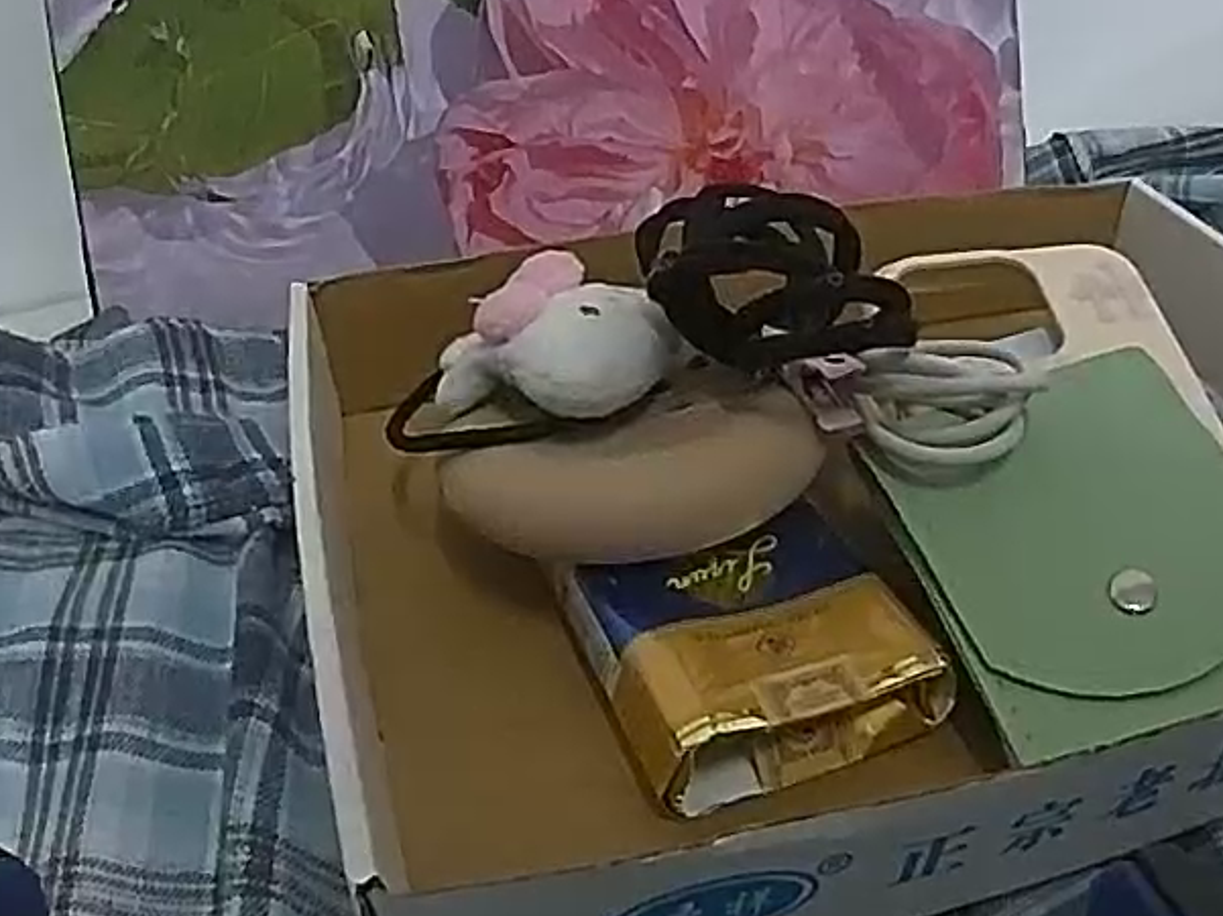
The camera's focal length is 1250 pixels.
In image coordinates, is the cardboard box at <517, 878> located right or left of the green pouch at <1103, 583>?
[1] left
[2] right
=> [1] left
With the gripper fingers opening to 2 centimetres, is the gold packet narrow enough to fit between them?
[1] Yes
[2] No
=> [2] No
In the image, to move the green pouch to the cardboard box at <517, 878>, is the direction down or up?
[1] down
[2] up
=> [1] down
